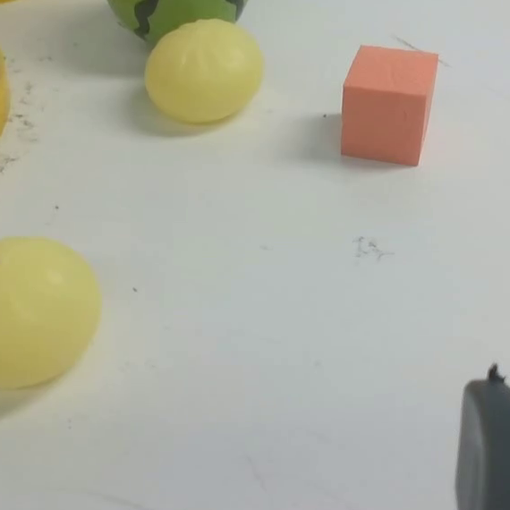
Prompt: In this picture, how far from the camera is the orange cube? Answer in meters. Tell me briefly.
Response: Estimated at 0.32 m.

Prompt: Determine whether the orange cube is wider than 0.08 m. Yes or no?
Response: no

